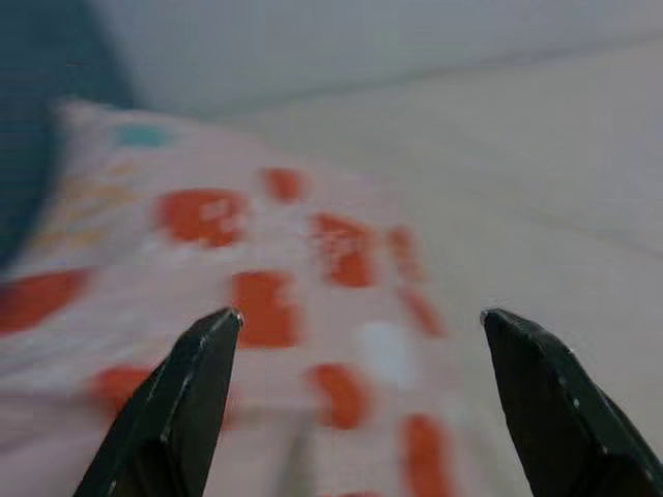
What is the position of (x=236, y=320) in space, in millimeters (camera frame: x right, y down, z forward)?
(-26, 19, 113)

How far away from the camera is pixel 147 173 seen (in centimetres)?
32.8

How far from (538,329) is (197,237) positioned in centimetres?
22.9

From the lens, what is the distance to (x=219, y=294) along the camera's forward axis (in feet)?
0.796

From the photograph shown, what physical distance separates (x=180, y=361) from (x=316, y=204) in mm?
280

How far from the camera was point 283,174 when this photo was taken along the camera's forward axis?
36.2 cm

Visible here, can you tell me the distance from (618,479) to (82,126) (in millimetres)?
440

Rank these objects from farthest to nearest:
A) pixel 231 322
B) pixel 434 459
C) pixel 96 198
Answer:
1. pixel 96 198
2. pixel 434 459
3. pixel 231 322

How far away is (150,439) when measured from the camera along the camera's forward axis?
6.7cm

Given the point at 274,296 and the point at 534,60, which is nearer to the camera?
the point at 274,296

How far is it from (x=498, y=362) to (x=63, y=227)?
0.305 meters

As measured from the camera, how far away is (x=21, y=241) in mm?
279

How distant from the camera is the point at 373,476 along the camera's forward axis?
0.205m

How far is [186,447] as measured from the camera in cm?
7.5

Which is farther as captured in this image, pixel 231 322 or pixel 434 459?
pixel 434 459

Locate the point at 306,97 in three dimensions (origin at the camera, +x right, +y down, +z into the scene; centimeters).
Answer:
(-5.6, -29.0, 80.7)

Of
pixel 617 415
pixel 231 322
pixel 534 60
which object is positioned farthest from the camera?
pixel 534 60

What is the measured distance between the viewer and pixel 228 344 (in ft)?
0.342

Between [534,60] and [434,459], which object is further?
[534,60]

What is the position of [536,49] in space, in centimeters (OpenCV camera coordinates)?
(37.8, -37.7, 78.9)

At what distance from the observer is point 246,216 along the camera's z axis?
304 millimetres

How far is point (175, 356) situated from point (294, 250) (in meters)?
0.217

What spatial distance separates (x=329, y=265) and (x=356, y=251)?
40 mm
